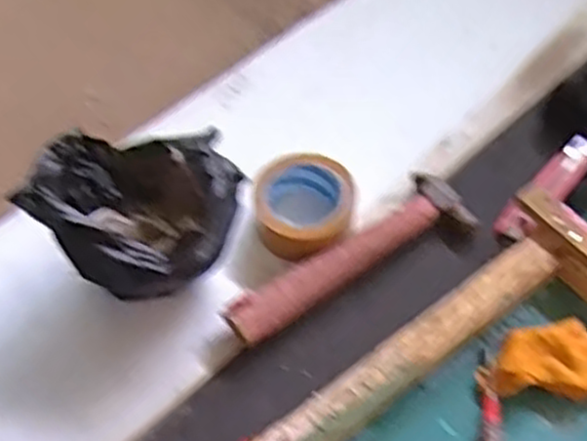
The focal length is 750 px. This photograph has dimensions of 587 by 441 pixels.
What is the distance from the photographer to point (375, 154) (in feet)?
2.799

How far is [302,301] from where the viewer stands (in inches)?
26.31

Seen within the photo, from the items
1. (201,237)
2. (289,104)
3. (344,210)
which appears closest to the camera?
(201,237)

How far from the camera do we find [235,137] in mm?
808

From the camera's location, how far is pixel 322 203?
2.454 feet

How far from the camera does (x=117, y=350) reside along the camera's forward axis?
2.183ft

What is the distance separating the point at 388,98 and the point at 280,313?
32.3cm

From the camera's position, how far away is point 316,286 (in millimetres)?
674

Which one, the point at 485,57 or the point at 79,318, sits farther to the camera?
the point at 485,57

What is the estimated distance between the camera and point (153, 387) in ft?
2.134

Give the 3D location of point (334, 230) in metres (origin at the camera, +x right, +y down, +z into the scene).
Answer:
(0.039, 0.010, 0.696)

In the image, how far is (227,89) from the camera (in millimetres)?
824

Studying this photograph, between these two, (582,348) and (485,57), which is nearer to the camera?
(582,348)

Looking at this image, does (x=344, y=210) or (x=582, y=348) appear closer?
(x=582, y=348)

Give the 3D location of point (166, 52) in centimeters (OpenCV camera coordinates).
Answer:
(-14.4, -19.0, 86.7)

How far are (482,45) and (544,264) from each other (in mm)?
310

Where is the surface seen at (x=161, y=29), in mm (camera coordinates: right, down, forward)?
(-150, -217, 872)

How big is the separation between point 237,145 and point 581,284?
37.5 cm

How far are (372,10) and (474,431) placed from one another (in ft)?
1.608

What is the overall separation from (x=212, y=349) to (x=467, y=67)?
17.68 inches

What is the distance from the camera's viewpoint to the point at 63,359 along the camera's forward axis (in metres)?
0.659

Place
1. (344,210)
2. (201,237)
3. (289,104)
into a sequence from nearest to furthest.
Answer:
1. (201,237)
2. (344,210)
3. (289,104)

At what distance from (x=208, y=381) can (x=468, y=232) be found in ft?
0.922
